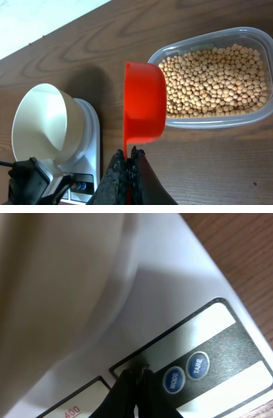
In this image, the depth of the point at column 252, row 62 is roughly 0.236 m.
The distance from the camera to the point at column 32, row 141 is 0.385 m.
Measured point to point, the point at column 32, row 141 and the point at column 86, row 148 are 0.128 m apart.
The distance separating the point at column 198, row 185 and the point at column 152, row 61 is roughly 0.198 m.
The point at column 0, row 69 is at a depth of 0.676 m.
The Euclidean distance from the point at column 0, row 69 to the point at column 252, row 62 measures 0.807 m.
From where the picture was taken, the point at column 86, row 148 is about 0.362 m away.
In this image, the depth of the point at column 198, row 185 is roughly 0.284 m.
